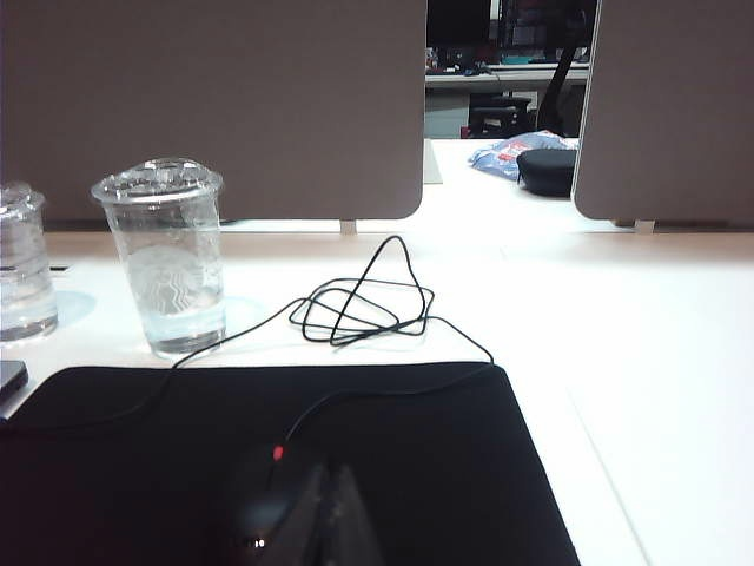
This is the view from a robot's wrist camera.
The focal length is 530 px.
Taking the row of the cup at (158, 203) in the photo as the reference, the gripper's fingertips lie below it.
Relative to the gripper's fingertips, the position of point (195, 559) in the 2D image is lower.
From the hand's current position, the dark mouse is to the left.
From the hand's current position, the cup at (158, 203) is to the left.
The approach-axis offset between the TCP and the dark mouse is 4.4 inches.
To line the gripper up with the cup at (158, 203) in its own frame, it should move 6.4 inches to the left and 3.0 inches down.
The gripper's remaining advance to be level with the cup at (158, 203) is 11.8 inches.
